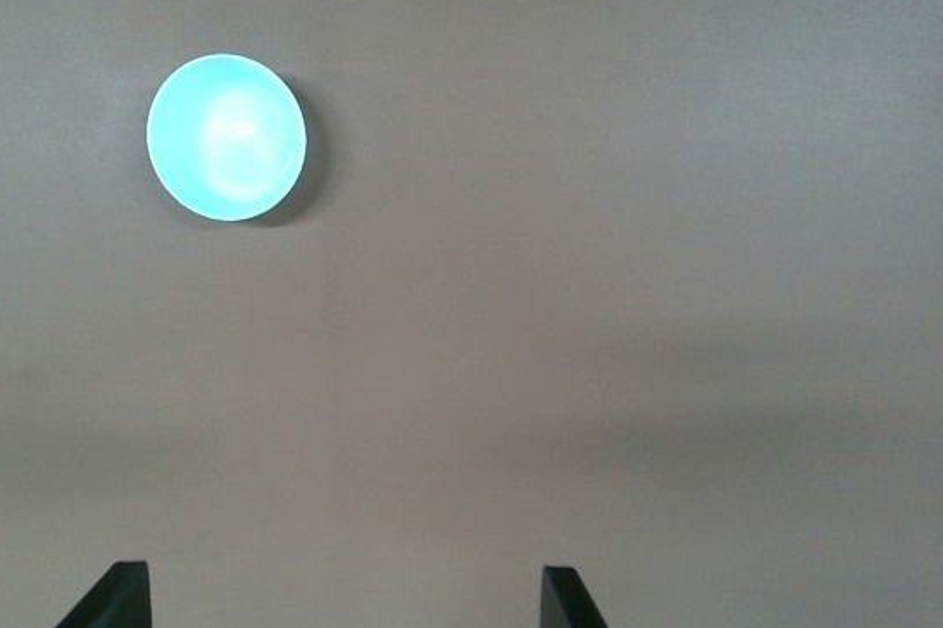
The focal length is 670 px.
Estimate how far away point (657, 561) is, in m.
0.61
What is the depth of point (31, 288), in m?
0.57
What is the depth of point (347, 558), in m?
0.61
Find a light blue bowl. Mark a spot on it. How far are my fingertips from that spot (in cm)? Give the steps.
Where the fingertips would meet: pixel (351, 582), depth ≈ 16.4 cm
Light blue bowl: pixel (224, 125), depth ≈ 53.3 cm
Forward = object depth − fingertip depth = 53.3 − 16.4 = 36.9 cm
Right of the fingertips ≈ -12.6 cm
Down from the fingertips ≈ -23.1 cm
Straight-line distance = √(forward² + right² + down²) = √(36.9² + (-12.6)² + (-23.1)²) = 45.3 cm
